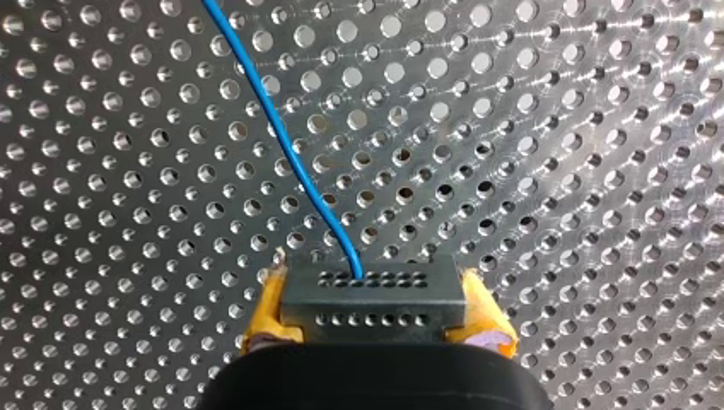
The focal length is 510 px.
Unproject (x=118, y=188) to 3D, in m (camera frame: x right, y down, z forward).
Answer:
(-0.130, -0.016, 0.273)

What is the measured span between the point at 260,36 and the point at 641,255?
8.53 inches

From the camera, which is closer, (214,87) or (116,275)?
(214,87)

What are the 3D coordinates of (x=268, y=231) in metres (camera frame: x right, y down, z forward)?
(-0.051, 0.006, 0.274)

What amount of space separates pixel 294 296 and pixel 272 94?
14.5 cm

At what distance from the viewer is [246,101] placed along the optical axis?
0.251 m

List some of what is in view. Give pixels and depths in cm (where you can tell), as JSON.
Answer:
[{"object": "worktop", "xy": [554, 128], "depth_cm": 24.4}, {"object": "blue cable", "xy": [286, 142]}, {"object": "dark connector", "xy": [373, 296], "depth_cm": 12.9}]

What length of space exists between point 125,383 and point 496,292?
22.9cm

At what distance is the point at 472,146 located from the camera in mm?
250

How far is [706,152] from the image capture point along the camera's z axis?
9.55 inches

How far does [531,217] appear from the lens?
261 mm

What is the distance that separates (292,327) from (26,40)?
0.720ft

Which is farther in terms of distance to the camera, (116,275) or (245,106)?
(116,275)

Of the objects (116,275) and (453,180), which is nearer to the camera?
(453,180)

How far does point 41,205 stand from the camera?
280 millimetres

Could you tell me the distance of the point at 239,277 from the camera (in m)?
0.285

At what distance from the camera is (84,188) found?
274 millimetres

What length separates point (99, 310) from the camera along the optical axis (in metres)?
0.300
